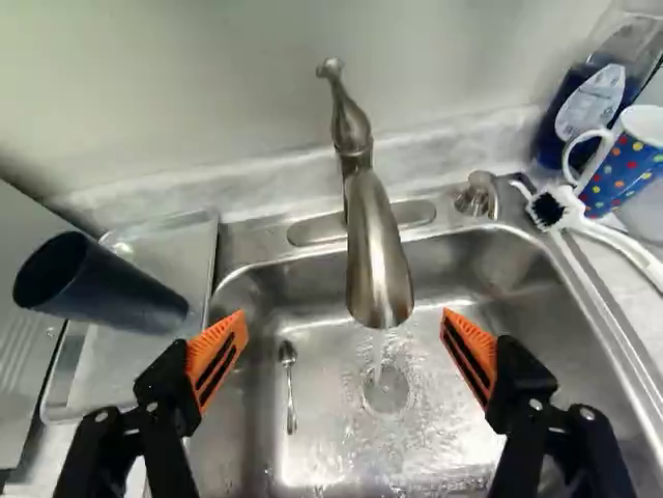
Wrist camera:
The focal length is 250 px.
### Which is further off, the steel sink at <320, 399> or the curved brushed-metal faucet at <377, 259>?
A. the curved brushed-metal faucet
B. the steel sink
B. the steel sink

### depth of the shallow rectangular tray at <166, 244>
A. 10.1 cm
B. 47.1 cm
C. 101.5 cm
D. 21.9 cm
B. 47.1 cm

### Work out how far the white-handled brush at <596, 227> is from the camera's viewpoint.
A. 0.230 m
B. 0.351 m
B. 0.351 m

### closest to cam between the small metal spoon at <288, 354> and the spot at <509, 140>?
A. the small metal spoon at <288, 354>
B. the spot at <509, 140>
B. the spot at <509, 140>

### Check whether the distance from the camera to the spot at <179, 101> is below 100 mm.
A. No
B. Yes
A. No

